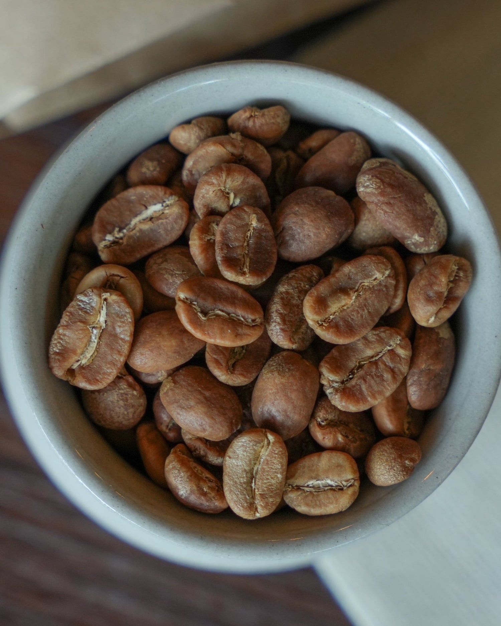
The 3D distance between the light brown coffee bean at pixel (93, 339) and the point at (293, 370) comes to 24 millimeters.
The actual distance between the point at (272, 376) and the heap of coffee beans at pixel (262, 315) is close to 7 millimeters.
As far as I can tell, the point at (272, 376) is 90 millimeters from the camera.
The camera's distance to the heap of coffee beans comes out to 90 millimeters.
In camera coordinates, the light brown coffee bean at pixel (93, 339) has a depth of 92 millimeters.
